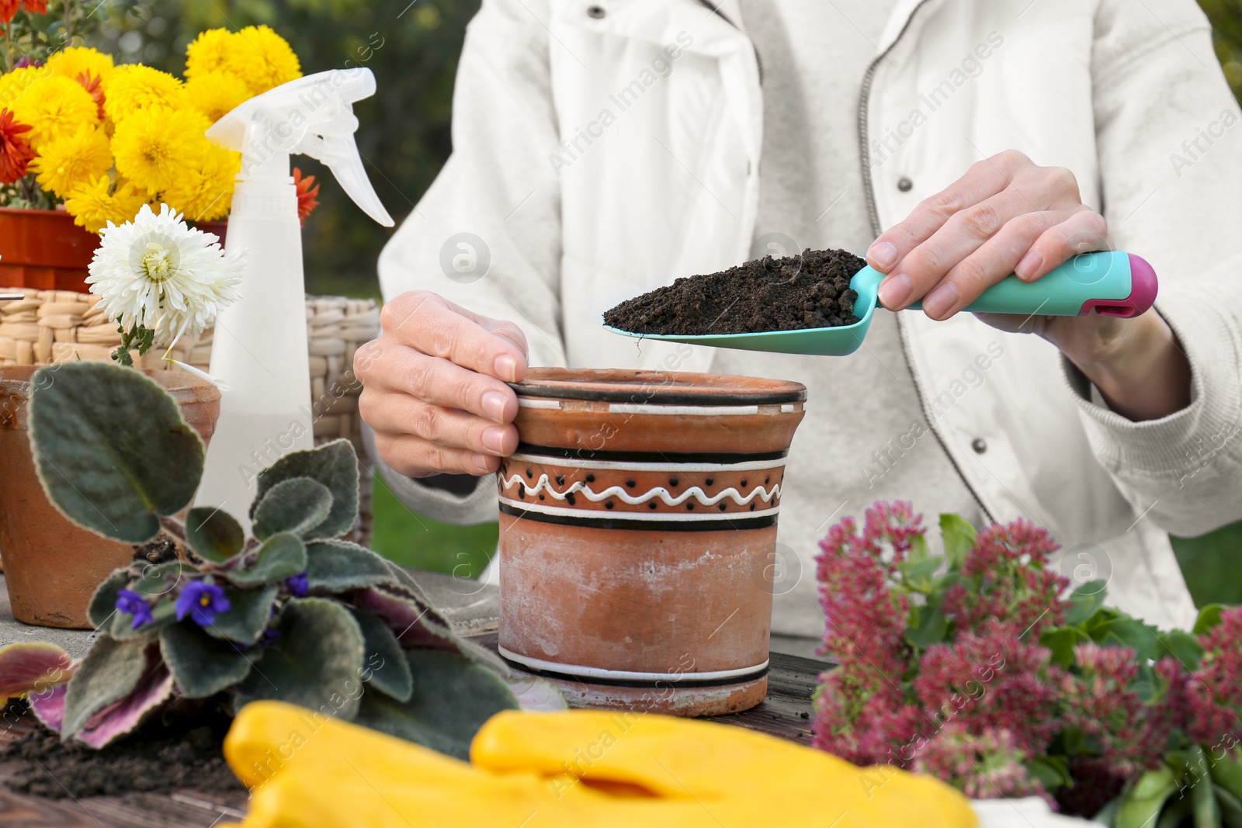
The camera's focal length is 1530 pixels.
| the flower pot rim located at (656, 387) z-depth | 68 cm. |
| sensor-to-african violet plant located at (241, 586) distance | 60 cm. |
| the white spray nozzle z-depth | 90 cm. |
